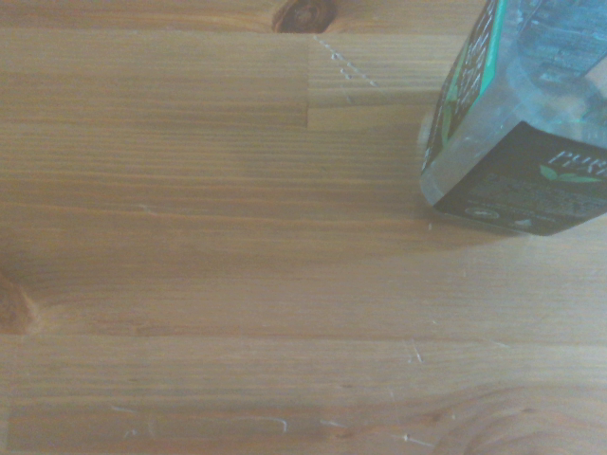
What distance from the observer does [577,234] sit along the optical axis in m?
0.253

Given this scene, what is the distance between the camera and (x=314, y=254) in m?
0.252

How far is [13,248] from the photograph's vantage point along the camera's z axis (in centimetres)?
25.3

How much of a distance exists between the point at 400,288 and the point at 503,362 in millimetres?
52

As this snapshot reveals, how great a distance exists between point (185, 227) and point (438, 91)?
0.132 meters

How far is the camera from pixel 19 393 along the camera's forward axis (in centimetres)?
24.1

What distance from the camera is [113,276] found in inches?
9.86

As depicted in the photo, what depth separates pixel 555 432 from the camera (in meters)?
0.237

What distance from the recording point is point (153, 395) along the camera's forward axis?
0.789 ft

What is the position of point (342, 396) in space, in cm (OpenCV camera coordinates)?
(1.6, 7.1, 24.0)

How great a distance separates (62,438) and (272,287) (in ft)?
0.345

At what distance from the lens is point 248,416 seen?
23.9cm

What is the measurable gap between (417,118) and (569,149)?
0.340 ft

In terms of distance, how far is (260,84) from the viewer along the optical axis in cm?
26.9

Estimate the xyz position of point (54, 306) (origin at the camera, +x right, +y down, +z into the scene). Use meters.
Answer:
(-0.106, 0.034, 0.248)

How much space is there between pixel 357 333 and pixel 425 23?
149 mm

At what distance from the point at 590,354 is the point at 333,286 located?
11.1 cm

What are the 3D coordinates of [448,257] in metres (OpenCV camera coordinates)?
(0.063, 0.013, 0.252)
